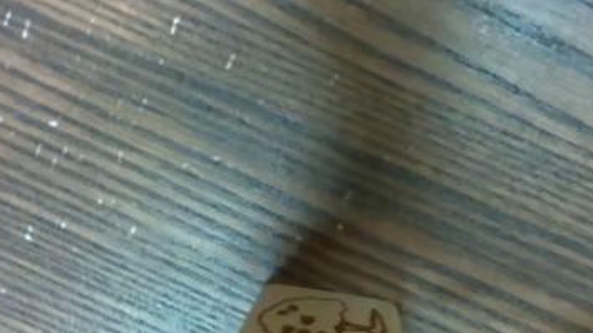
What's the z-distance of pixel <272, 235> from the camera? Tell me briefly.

That's 11.7 cm.

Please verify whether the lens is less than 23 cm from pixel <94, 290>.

Yes

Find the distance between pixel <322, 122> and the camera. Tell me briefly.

Maybe 11.0 cm.

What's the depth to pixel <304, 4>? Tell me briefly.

Estimated at 10.7 cm.

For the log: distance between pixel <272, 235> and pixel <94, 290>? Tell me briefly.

Straight line: 4.5 cm.

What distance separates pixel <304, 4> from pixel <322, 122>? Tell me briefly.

Around 2.3 cm, point to point.

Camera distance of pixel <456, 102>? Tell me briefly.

Approximately 10.6 cm.

